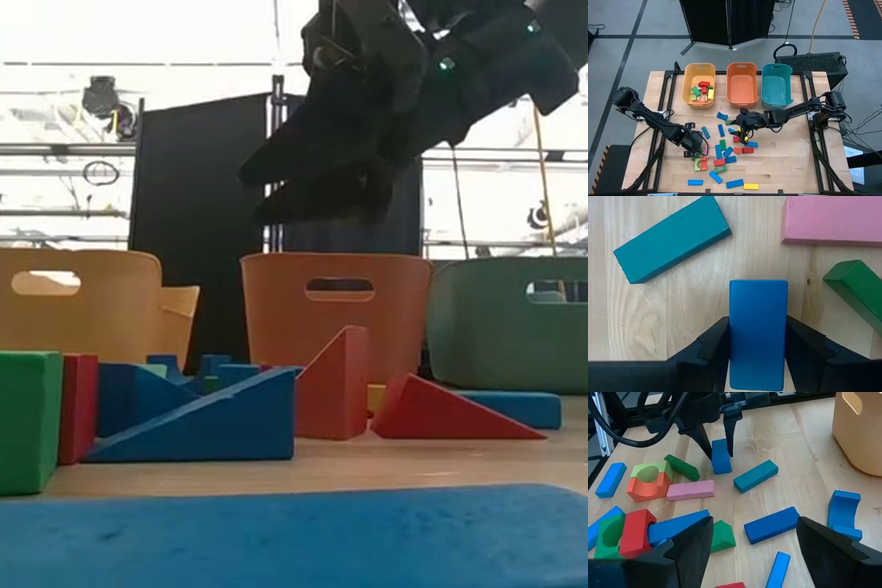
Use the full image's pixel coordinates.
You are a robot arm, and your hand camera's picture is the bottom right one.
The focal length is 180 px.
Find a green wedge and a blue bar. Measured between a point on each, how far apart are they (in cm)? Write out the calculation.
Green wedge: pixel (721, 534), depth ≈ 21.9 cm
Blue bar: pixel (771, 524), depth ≈ 22.8 cm
Gap across the image ≈ 6.3 cm
Depth gap = 22.8 - 21.9 = 0.9 cm
Total distance = √(gap across the image² + depth gap²) = √(6.3² + 0.9²) = 6.4 cm
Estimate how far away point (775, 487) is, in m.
0.280
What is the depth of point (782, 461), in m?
0.314
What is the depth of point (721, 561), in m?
0.220
